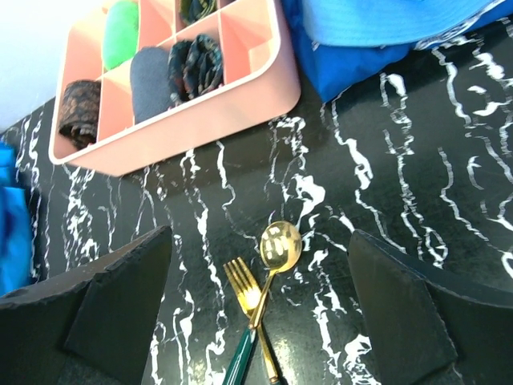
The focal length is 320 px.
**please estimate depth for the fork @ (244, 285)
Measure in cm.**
30.5

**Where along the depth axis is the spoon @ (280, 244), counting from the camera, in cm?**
27.3

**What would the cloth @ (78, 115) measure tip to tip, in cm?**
8.3

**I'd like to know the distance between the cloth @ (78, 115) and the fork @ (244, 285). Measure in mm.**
279

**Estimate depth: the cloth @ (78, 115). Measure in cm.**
37.1

